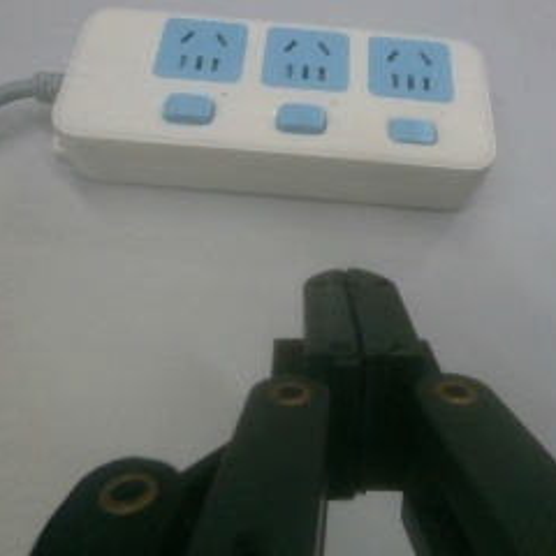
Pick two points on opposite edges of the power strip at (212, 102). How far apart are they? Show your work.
Real size ~ 16.5 cm
Edges: (60, 90), (492, 126)
Size in the image = sqrt((492 - 60)**2 + (126 - 90)**2) = 433 px
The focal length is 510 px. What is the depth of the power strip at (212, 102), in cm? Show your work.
Depth = focal length * real size / size in the image = 510 * 16.5 / 433 = 19.4 cm
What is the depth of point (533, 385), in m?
0.180
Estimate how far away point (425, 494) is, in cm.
7.1
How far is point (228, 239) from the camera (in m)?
0.198
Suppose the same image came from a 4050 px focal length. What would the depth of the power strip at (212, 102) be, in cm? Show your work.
Depth = focal length * real size / size in the image = 4050 * 16.5 / 433 = 154.3 cm
